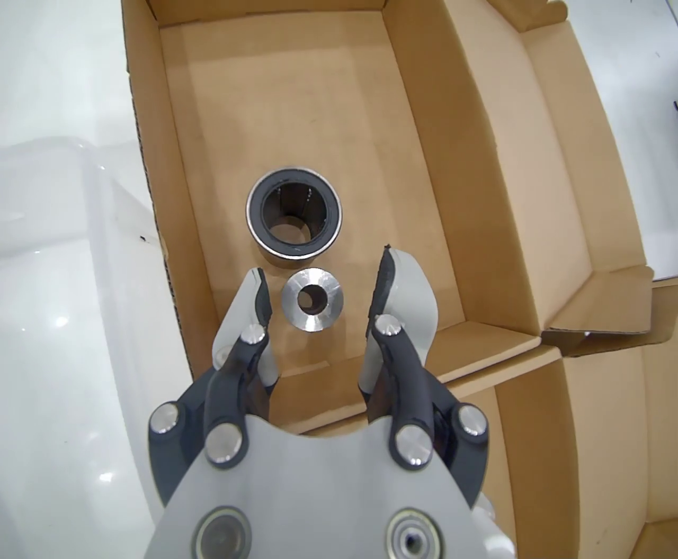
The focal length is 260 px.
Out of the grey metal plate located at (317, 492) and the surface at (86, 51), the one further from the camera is the surface at (86, 51).
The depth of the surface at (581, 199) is 271 mm.
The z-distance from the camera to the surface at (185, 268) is 148 mm.
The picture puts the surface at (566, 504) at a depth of 170 mm.
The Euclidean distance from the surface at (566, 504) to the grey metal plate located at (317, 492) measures 265 mm.
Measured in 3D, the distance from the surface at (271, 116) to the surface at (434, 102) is 133 mm.
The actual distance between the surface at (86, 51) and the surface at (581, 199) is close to 510 mm.
